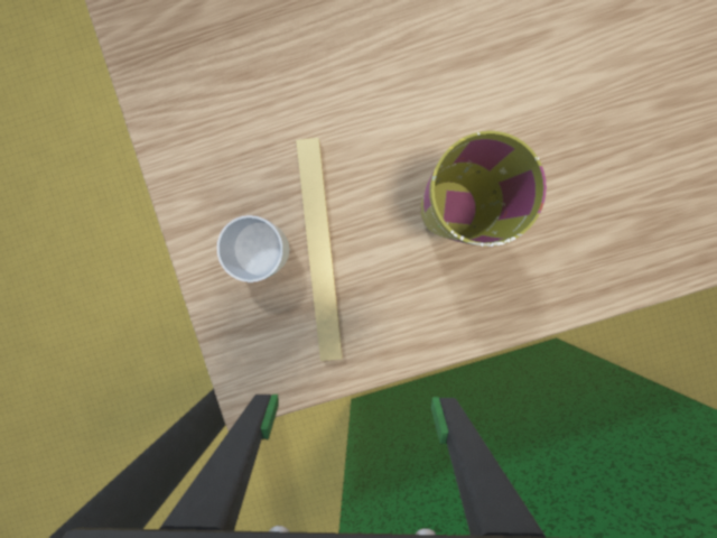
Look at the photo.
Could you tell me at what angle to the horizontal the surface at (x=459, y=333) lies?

about 0°

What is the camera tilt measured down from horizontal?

about 87°

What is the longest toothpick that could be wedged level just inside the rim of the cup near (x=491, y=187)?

about 7.4 centimeters

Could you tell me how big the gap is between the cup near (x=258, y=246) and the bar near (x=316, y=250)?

about 1.9 centimeters

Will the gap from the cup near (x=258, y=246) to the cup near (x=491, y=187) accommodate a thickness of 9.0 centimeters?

yes

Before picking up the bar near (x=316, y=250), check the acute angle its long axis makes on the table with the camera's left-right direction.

about 84°

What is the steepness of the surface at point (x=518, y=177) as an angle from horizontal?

about 86°

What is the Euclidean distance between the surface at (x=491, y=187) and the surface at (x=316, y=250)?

about 17.4 centimeters

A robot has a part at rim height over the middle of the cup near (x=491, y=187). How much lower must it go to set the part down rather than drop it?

about 11.9 centimeters

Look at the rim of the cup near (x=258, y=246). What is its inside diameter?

about 5.7 centimeters

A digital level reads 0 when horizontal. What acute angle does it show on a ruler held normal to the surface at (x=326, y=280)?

about 89°

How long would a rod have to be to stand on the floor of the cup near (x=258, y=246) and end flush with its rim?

about 3.6 centimeters

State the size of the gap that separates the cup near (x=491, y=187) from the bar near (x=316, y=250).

about 9.3 centimeters

